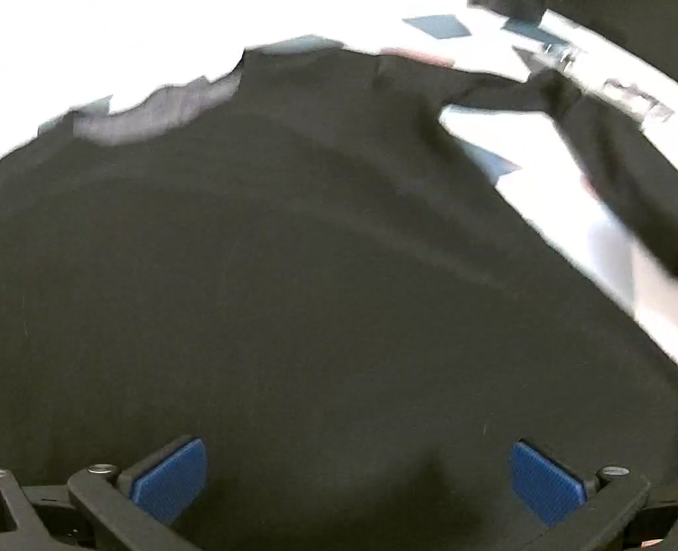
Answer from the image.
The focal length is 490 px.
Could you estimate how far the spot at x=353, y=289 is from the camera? approximately 28.0 centimetres
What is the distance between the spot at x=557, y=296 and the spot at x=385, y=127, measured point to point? approximately 19.7 centimetres
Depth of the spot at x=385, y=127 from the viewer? approximately 38.6 centimetres
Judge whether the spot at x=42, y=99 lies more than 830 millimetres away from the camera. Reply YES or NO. NO
